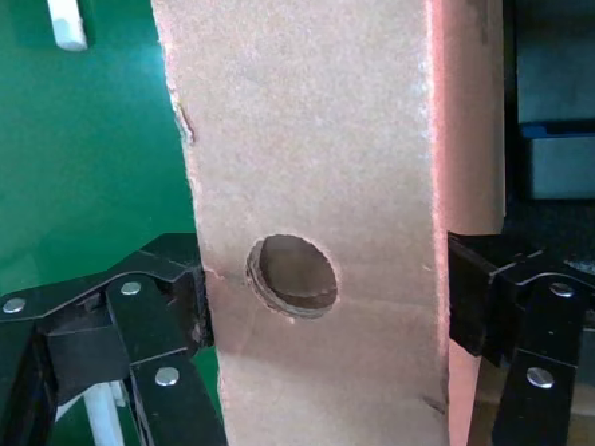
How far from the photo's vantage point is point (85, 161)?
1.325 meters

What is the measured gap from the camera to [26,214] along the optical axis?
1466 millimetres

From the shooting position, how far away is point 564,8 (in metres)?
0.352

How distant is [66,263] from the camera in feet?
4.881

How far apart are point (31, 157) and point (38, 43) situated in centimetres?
28.5

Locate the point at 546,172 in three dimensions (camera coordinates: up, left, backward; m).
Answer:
(0.032, -0.155, -0.368)

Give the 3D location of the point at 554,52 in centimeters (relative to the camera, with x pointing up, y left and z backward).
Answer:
(10.7, -16.0, -36.3)

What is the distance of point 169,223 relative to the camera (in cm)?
132.0

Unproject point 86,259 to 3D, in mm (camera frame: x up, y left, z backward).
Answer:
(-90, 531, -1456)

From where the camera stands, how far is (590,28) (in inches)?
13.80

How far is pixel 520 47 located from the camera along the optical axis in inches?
14.55

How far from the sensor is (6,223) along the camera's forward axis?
4.938 ft

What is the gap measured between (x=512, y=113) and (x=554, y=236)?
3.99 inches

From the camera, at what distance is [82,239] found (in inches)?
56.56
